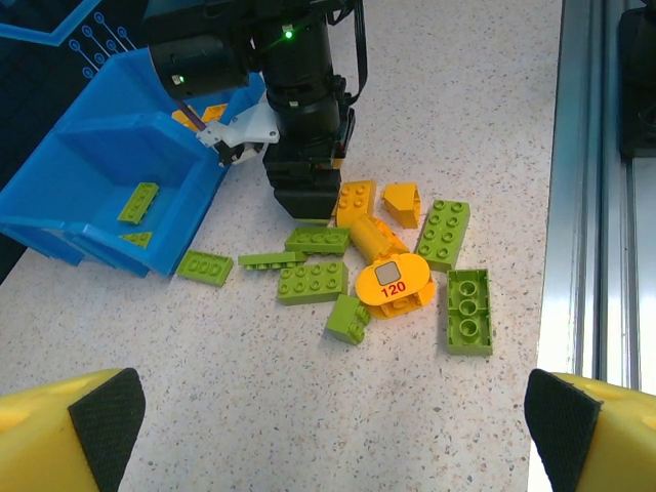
Query: Guess how far the spot at (282,349) is from the lens. In meters, please.
Result: approx. 0.366 meters
Query: How long would a straight line from the orange brick at (356,199) to the spot at (81,242) be (meters)?
Result: approx. 0.284 meters
Query: Estimate how far from the lens the orange brick at (356,199) is. In meters, please.
Result: approx. 0.400 meters
